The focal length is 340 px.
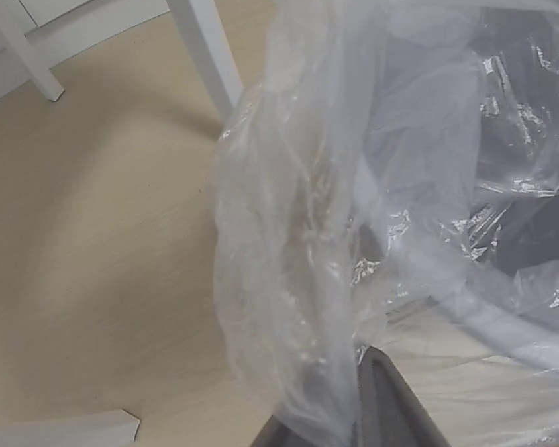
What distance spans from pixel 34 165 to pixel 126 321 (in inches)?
11.33

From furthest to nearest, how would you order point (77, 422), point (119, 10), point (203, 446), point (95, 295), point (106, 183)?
point (119, 10) → point (106, 183) → point (95, 295) → point (203, 446) → point (77, 422)

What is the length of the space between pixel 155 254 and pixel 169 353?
105 mm

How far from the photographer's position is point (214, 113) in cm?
43.3

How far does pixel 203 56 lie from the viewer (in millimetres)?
265

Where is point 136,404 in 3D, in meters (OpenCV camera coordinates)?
(-0.148, 0.183, 0.325)

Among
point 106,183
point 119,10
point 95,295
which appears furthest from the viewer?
point 119,10

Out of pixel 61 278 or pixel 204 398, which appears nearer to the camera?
pixel 204 398

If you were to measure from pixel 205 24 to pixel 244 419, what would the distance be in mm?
338

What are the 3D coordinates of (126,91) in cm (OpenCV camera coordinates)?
(-23.4, -18.7, 47.7)

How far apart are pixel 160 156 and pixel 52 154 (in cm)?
18.9

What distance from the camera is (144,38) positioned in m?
0.521

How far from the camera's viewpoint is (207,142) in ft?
1.367

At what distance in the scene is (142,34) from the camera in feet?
1.723

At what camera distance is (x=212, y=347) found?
0.333 meters

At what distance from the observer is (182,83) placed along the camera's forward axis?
18.25 inches

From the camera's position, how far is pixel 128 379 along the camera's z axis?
1.101 feet

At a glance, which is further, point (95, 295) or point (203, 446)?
point (95, 295)

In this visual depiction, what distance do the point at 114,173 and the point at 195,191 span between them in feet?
0.395

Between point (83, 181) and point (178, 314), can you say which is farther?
point (83, 181)

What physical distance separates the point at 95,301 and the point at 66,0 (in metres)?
0.448

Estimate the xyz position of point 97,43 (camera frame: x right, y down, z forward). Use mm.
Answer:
(-339, -305, 538)

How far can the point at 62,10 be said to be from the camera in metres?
0.448
